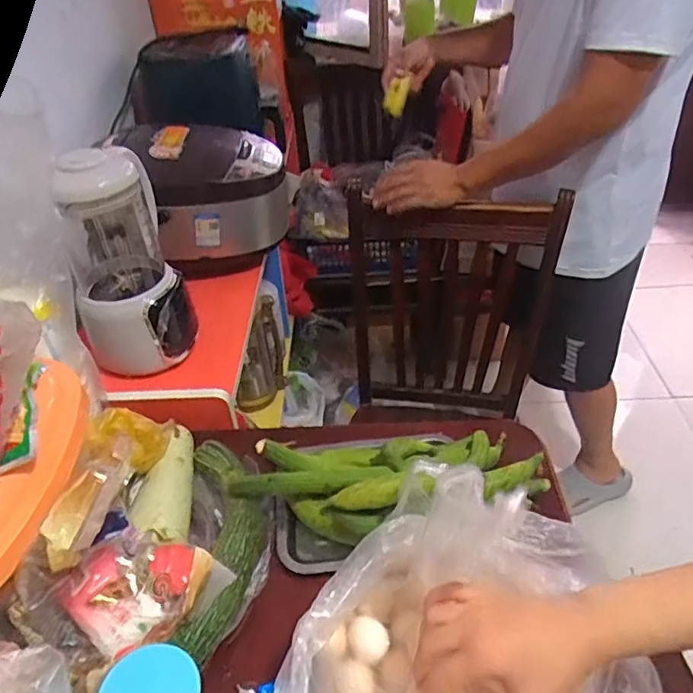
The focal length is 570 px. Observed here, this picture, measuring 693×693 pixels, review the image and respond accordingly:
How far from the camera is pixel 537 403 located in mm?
1785

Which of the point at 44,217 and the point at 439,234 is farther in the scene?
the point at 439,234

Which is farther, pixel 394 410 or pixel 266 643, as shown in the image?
pixel 394 410

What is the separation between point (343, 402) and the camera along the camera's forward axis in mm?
1697

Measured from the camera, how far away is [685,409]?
1.78 meters

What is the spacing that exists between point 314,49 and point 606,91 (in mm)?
1076

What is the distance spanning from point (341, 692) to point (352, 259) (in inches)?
47.45

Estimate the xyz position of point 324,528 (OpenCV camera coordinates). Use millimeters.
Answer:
(-27, 219, 691)

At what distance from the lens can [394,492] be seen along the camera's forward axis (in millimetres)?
635

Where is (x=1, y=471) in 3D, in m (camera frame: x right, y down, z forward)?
(-0.293, 0.107, 0.488)

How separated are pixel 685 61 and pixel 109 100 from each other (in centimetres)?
103.6

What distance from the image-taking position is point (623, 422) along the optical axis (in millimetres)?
1820

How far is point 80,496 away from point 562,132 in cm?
80.2

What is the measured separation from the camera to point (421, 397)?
1282 mm

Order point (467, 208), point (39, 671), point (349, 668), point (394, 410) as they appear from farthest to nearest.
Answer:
point (394, 410) > point (467, 208) > point (349, 668) > point (39, 671)

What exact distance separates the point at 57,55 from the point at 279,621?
1.07 metres

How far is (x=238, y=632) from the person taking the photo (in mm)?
639

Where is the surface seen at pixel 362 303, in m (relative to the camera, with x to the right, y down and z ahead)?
(0.045, -0.124, 1.648)

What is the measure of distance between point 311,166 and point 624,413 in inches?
49.73

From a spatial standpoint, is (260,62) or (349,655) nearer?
(349,655)

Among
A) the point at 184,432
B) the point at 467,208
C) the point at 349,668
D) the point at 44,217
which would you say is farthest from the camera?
the point at 467,208

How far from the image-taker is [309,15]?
67.35 inches

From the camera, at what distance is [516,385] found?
1.35 m
